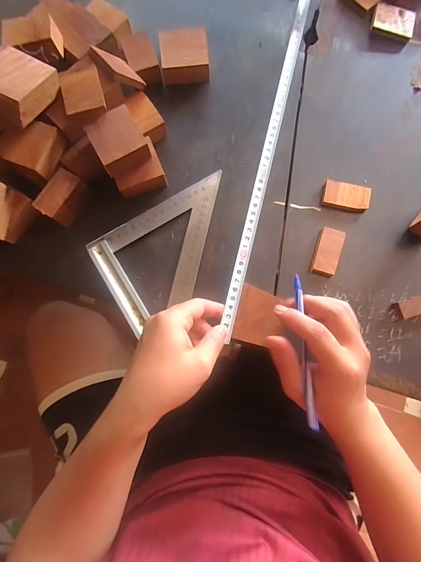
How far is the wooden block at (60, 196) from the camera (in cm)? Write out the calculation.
Edges: (78, 178), (48, 217)
Actual size parallel to the image plane ≈ 5.8 cm
Apparent size = sqrt((78 - 48)^2 + (217 - 178)^2) = 49 px
Focal length ≈ 310 px
Depth = focal length * actual size / apparent size = 310 * 5.8 / 49 = 36.7 cm
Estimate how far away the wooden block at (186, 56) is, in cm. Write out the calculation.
Edges: (183, 28), (183, 84)
Actual size parallel to the image plane ≈ 7.4 cm
Apparent size = 84 - 28 = 56 px
Depth = focal length * actual size / apparent size = 310 * 7.4 / 56 = 41.0 cm
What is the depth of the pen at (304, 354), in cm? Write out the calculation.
Edges: (294, 276), (314, 431)
Actual size parallel to the image plane ≈ 14.5 cm
Apparent size = sqrt((314 - 294)^2 + (431 - 276)^2) = 156 px
Depth = focal length * actual size / apparent size = 310 * 14.5 / 156 = 28.8 cm
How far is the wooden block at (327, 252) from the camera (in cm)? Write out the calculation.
Edges: (334, 229), (321, 274)
Actual size parallel to the image plane ≈ 5.7 cm
Apparent size = sqrt((334 - 321)^2 + (274 - 229)^2) = 47 px
Depth = focal length * actual size / apparent size = 310 * 5.7 / 47 = 37.6 cm
